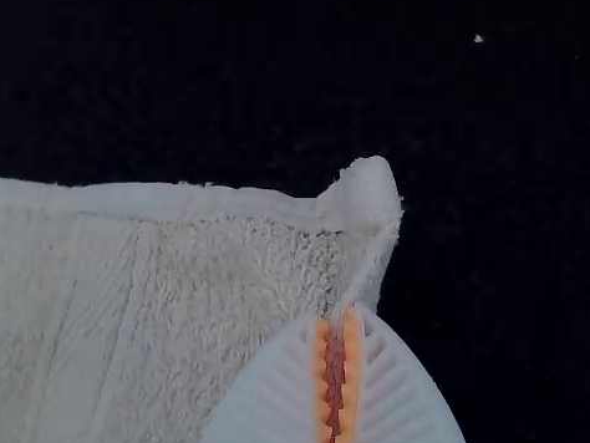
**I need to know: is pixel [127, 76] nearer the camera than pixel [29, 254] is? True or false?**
False

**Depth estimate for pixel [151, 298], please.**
Close to 15.1 centimeters.

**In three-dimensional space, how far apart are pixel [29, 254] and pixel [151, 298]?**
That's roughly 3.9 centimeters.

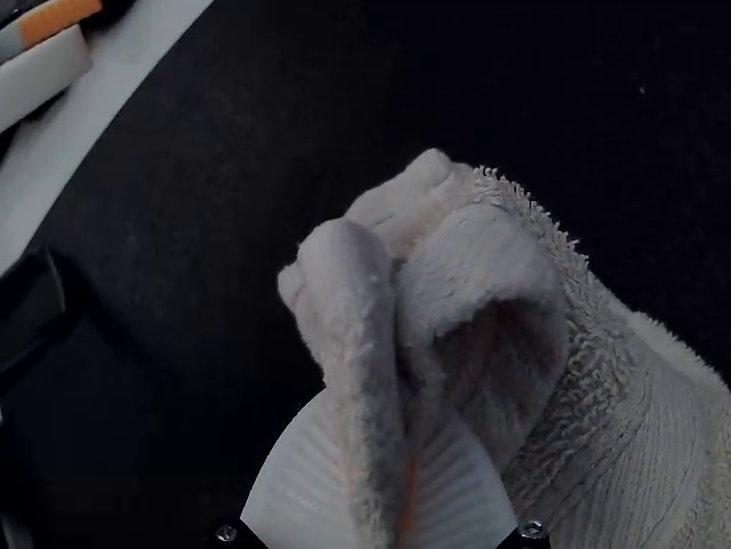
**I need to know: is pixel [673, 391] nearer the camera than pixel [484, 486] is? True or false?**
False

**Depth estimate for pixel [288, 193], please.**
Close to 29.5 centimeters.

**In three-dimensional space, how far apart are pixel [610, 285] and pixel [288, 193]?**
That's roughly 16.0 centimeters.

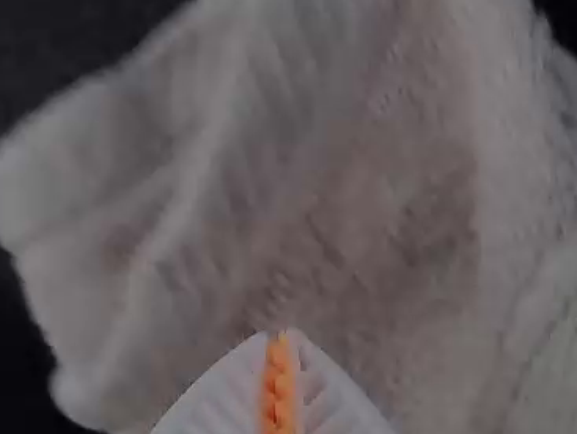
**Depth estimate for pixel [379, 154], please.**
Close to 16.8 centimeters.

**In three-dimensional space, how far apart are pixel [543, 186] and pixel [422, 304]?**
That's roughly 3.3 centimeters.

